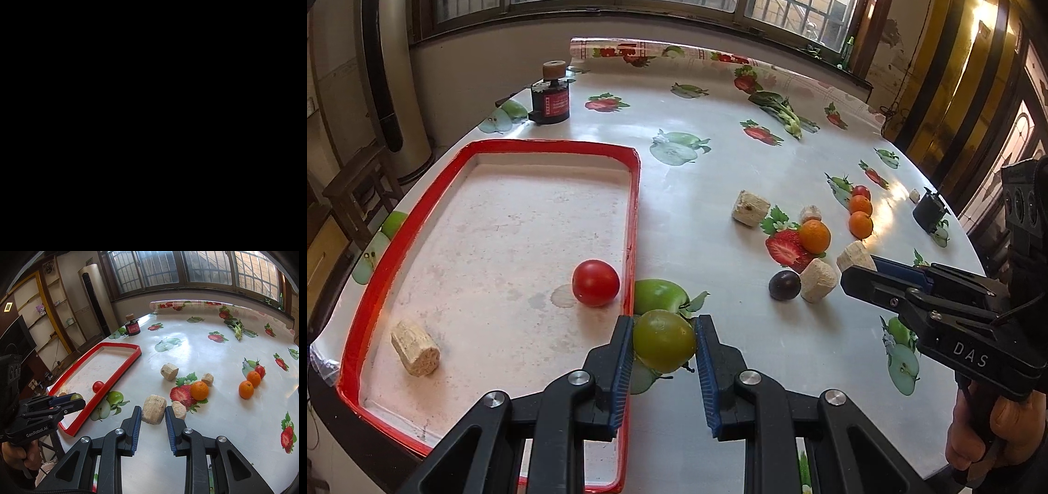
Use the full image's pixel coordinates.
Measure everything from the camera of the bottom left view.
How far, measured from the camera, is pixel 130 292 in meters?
1.530

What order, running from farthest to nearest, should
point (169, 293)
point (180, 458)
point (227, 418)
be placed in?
point (169, 293) → point (227, 418) → point (180, 458)

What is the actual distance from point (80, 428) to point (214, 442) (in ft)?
0.846

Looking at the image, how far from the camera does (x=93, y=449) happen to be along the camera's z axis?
0.062 meters

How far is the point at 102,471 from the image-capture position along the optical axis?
4.3 cm

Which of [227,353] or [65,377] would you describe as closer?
[227,353]

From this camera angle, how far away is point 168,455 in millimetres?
147

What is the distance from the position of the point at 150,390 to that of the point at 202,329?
1.052ft

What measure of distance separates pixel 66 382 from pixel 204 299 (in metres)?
1.427

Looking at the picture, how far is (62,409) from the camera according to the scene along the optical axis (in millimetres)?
124

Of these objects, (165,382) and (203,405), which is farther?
(165,382)

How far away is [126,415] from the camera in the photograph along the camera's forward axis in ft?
0.698

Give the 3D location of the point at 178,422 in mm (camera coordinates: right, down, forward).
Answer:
(22, 37, 95)

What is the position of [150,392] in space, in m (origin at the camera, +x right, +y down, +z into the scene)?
(-0.003, 0.027, 0.238)

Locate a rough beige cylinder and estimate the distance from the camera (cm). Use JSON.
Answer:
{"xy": [153, 412], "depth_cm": 11.4}

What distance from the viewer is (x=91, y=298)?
1.351m

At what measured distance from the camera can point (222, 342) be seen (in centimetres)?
30.8

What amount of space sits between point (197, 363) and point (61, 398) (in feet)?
0.986
